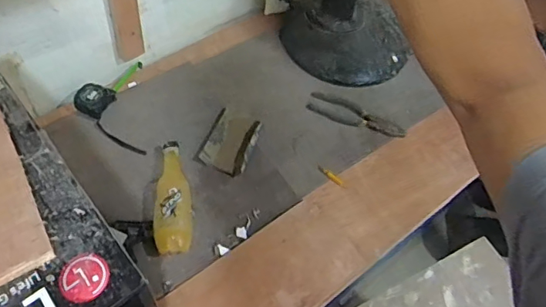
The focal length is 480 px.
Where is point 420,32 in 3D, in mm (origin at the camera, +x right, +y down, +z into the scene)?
(105, -87, 348)

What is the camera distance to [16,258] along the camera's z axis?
1.515ft

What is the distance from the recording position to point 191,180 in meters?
0.901

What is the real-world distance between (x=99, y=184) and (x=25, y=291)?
413mm

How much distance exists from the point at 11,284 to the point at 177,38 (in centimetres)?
69.4

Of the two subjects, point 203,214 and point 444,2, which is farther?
point 203,214

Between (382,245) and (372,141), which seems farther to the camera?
(372,141)

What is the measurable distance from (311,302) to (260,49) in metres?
0.572

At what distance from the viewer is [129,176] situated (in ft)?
2.912

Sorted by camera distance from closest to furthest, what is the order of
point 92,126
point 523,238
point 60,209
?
point 523,238, point 60,209, point 92,126

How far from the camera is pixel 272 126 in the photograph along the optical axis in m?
0.983

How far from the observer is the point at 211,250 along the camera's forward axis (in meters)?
0.835

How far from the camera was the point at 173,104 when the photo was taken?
98.3 centimetres

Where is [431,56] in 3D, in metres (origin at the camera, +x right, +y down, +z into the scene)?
(0.115, -0.072, 0.357)

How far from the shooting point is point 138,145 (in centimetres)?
93.0

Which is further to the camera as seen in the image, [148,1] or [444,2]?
[148,1]

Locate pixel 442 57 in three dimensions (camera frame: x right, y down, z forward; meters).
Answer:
(0.121, -0.070, 0.351)

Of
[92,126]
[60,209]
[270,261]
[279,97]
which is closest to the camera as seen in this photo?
[60,209]

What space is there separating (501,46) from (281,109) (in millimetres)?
690

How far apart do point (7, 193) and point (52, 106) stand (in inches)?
20.40

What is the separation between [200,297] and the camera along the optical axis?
30.77 inches

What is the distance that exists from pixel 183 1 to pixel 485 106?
0.765m

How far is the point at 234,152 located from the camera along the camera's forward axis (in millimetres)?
929
